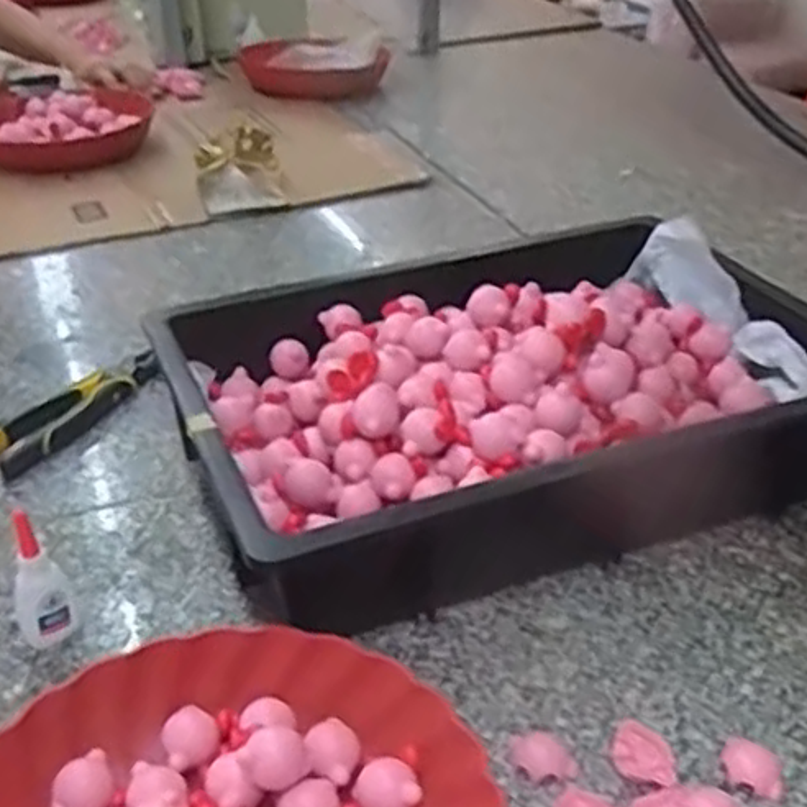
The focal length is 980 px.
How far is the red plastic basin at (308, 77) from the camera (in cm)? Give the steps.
Opposite edges: (237, 60), (390, 60)
True size ~ 24.7 cm
Size in the image = 390 - 237 = 153 px
Distance from the camera = focal length * true size / size in the image = 980 * 24.7 / 153 = 158.2 cm
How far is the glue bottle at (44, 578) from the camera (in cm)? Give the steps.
Opposite edges: (20, 509), (50, 647)
True size ~ 8.2 cm
Size in the image = sqrt((50 - 20)**2 + (647 - 509)**2) = 141 px
Distance from the camera = focal length * true size / size in the image = 980 * 8.2 / 141 = 57.0 cm
